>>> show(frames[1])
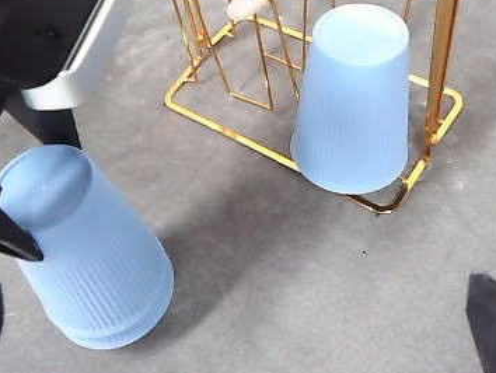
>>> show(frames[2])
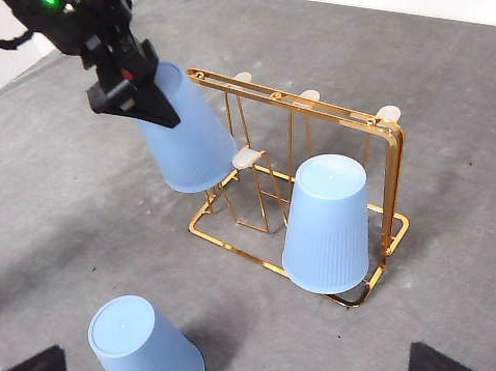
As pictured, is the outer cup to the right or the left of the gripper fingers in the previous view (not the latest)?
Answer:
right
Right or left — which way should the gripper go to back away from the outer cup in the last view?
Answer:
right
